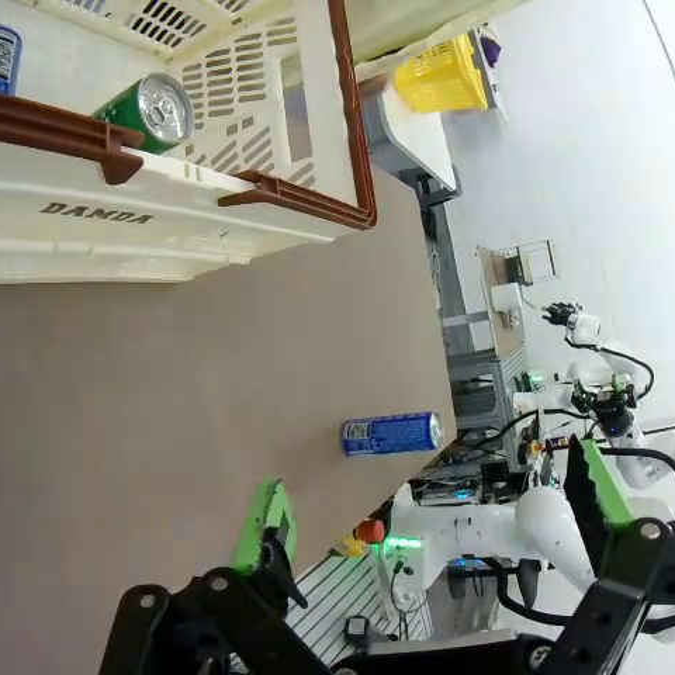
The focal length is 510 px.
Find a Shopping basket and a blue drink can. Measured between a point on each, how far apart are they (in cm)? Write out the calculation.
Shopping basket: pixel (217, 211), depth: about 25.6 cm
Blue drink can: pixel (391, 435), depth: about 65.7 cm
Gap in the image plane: about 19.7 cm
Depth gap = 65.7 - 25.6 = 40.1 cm
Straight-line distance = sqrt(gap in the image plane^2 + depth gap^2) = sqrt(19.7^2 + 40.1^2) = 44.7 cm
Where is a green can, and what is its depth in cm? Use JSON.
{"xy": [152, 111], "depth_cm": 25.1}
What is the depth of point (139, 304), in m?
0.390
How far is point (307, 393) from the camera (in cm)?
62.2
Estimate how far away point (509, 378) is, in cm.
282.8
